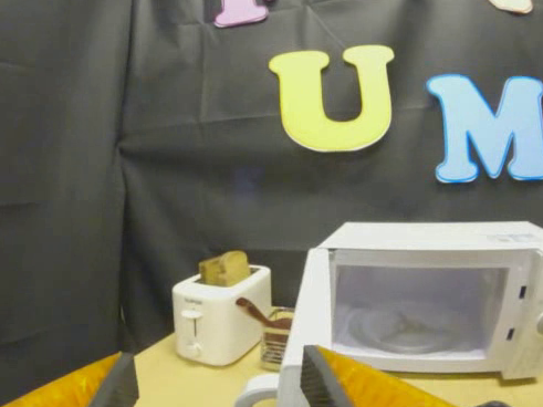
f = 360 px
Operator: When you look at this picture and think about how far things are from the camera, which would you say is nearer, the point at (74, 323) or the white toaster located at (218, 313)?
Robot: The white toaster located at (218, 313) is closest.
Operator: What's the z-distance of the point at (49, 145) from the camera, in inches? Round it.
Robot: Looks like 31 inches.
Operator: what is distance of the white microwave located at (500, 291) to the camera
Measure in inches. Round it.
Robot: It's about 19 inches away.
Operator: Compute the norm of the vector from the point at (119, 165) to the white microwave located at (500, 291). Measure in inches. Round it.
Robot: They're about 42 inches apart.
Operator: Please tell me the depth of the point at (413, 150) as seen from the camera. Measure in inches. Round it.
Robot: 35 inches, roughly.
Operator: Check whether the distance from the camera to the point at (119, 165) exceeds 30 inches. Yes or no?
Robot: yes
